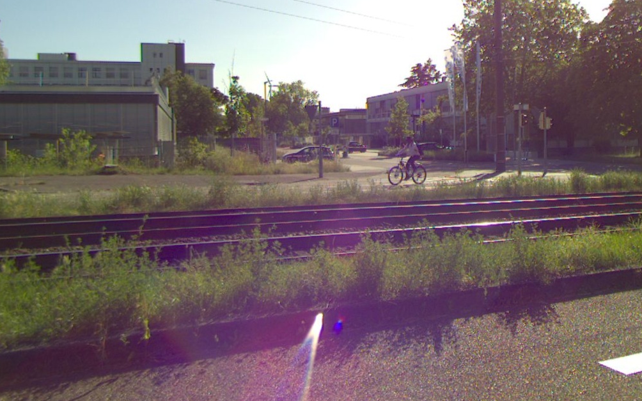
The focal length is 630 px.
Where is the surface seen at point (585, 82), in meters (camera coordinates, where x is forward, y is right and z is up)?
(45.76, 20.31, 8.60)

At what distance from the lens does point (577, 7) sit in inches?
2321

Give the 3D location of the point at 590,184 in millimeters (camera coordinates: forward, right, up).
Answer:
(16712, 7473, 386)

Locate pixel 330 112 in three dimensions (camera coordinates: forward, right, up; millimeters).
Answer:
(35927, 564, 4845)

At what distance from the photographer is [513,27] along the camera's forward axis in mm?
57414

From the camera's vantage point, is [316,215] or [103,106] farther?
[103,106]

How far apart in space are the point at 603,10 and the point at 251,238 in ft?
155

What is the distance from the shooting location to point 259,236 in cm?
880

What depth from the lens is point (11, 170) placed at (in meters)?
20.2

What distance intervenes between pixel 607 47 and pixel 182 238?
43.2 m

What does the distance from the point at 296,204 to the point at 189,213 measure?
2341mm

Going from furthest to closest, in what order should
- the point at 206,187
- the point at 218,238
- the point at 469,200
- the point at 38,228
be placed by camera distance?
the point at 469,200 > the point at 206,187 > the point at 38,228 > the point at 218,238

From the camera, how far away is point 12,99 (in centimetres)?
4400

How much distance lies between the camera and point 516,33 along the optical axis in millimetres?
56157

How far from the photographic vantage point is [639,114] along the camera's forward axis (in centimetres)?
4194

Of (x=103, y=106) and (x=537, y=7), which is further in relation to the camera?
(x=537, y=7)

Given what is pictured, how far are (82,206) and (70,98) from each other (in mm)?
35782

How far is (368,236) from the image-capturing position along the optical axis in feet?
30.9

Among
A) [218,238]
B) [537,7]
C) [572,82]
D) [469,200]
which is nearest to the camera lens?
[218,238]

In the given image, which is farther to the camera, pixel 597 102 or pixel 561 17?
pixel 561 17

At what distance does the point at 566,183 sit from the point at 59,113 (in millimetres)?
37327

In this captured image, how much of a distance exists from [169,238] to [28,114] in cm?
3982

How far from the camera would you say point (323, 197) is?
13.5 meters
